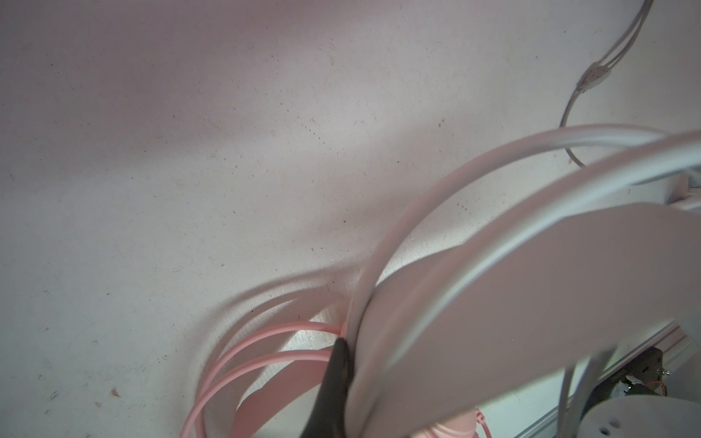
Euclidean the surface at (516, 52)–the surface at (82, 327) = 428 millimetres
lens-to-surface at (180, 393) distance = 197 millimetres
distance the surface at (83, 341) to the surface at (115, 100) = 159 millimetres
